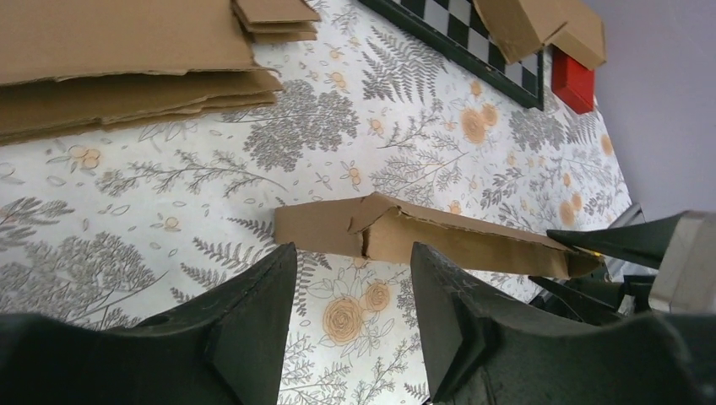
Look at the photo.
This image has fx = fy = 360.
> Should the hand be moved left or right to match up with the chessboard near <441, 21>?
Should be right.
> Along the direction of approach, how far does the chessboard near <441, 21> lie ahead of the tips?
About 14.1 inches along the axis.
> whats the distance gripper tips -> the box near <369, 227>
Roughly 1.3 inches.
